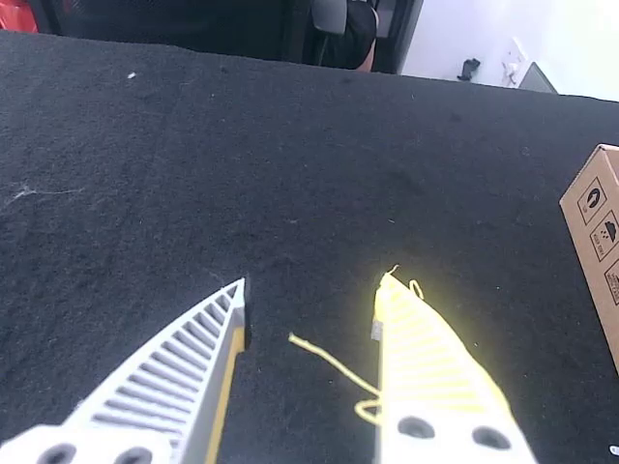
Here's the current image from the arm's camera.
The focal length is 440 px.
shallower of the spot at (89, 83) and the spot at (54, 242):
The spot at (54, 242)
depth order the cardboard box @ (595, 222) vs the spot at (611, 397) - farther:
The cardboard box @ (595, 222)
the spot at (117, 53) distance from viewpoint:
423 millimeters
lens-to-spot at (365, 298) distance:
254 millimeters
